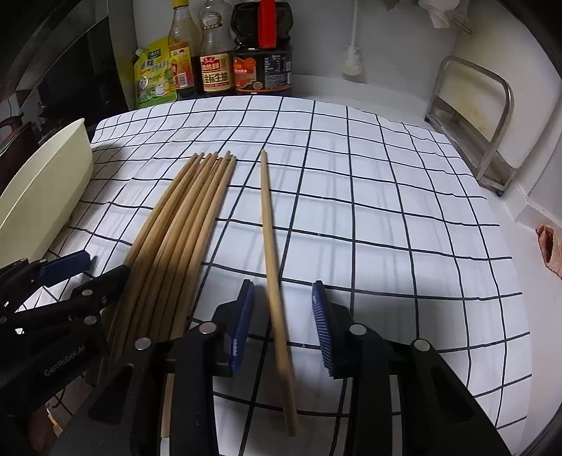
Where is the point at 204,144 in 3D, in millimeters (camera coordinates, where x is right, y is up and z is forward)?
(-93, 113, 229)

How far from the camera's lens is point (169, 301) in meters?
0.118

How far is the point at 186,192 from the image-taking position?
0.176m

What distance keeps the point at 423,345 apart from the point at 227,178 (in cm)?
18.8

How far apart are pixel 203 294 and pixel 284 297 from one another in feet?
0.166

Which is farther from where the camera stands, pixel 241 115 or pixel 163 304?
pixel 241 115

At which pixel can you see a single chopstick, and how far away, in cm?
[272,267], 13.7 cm

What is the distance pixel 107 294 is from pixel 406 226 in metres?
0.224

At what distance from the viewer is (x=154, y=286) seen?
12.2 centimetres

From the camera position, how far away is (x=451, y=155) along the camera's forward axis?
0.698 feet

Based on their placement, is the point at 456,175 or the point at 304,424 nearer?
the point at 304,424

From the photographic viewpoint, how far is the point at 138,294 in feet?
0.387

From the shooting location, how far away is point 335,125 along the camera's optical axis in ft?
0.804

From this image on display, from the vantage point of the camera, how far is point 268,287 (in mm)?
130

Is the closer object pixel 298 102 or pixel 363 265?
pixel 363 265

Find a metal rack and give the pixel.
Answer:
(471, 119)

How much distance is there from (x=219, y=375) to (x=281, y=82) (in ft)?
1.238

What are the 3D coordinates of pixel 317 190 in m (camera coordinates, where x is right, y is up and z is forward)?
(0.030, 0.042, 0.182)

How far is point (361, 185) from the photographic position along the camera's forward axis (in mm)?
187
